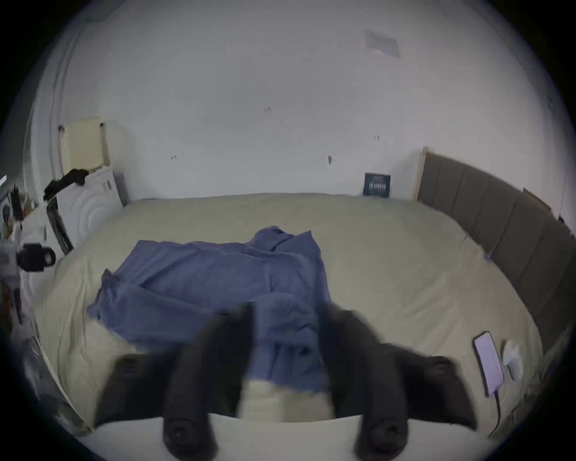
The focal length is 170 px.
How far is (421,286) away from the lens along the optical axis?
319 millimetres

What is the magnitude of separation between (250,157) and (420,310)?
0.974 metres

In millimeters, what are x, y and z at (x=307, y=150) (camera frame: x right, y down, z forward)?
(107, -432, 850)

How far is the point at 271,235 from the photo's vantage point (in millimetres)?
463

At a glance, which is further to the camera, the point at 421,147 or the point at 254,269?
the point at 421,147

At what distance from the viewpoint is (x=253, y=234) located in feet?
1.784

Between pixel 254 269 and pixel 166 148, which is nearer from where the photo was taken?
pixel 254 269

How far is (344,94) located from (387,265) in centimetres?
84.8

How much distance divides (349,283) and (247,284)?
228mm

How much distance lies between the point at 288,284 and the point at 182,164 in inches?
40.02

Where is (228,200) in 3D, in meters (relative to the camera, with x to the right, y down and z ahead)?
(-0.309, -0.155, 0.836)

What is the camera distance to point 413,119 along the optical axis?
0.678 meters

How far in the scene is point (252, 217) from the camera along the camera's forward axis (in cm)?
65.2

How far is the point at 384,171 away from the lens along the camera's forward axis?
0.874 metres

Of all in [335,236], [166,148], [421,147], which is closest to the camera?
[335,236]

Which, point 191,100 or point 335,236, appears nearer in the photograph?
point 335,236

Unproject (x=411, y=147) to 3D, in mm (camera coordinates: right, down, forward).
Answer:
(742, -504, 770)

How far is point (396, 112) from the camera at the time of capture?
680mm

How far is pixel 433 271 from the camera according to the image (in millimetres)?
349

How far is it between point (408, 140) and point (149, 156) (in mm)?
1686

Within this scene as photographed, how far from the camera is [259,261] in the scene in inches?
15.97

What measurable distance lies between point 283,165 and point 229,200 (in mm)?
350

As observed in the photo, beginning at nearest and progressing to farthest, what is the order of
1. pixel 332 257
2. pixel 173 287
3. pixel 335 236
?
pixel 173 287, pixel 332 257, pixel 335 236
